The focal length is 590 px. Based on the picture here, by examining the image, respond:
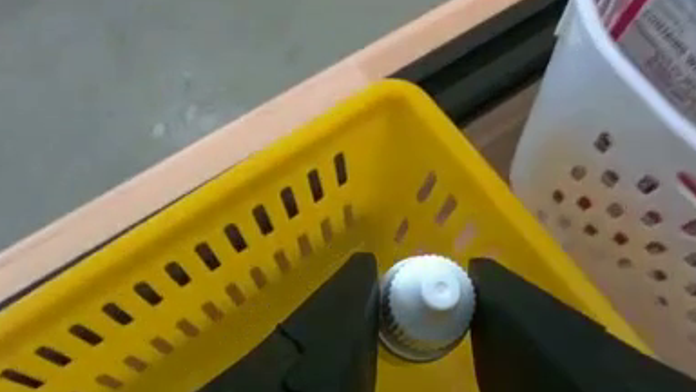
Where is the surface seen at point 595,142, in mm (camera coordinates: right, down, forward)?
(50, -11, 116)

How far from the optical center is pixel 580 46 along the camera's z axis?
10.1cm

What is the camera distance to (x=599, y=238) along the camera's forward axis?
141 mm

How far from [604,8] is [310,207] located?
7.7 cm

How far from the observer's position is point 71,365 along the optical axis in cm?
12.7

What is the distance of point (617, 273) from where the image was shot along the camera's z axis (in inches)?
5.72

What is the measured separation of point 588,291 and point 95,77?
1.209m

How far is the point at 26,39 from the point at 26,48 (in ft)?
0.072

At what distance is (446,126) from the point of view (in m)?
0.126

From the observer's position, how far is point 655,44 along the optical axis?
0.106 meters

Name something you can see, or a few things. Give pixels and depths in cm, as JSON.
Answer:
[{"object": "yellow bin", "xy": [240, 254], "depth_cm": 13.7}, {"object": "small bottle", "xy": [423, 302], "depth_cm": 9.1}, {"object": "white bin", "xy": [655, 155], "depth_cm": 10.0}]

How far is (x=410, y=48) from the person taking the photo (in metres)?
0.193

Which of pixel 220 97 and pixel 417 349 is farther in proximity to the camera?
pixel 220 97

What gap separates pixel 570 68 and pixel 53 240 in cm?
14.5

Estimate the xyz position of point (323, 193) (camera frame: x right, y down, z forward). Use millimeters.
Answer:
(-6, -1, 140)

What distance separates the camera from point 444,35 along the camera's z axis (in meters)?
0.191

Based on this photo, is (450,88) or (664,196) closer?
(664,196)

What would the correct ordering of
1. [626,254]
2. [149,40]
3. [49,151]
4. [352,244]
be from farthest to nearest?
[149,40]
[49,151]
[352,244]
[626,254]
